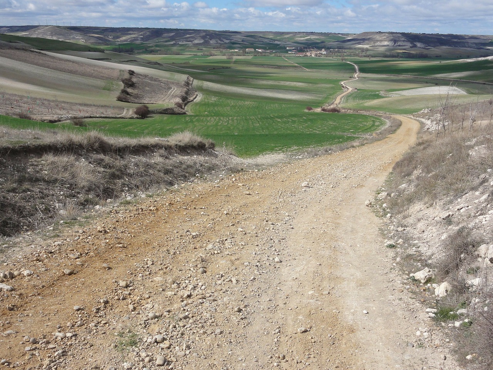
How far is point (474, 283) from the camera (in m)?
7.13
